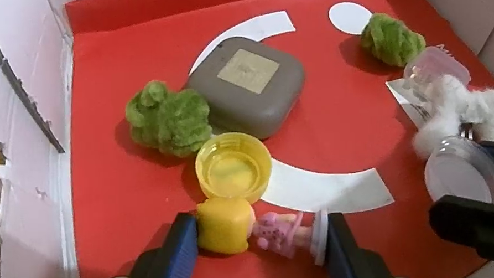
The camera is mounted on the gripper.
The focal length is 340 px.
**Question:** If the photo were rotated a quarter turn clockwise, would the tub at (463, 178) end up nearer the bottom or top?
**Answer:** Bottom

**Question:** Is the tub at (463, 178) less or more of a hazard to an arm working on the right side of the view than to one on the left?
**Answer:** More

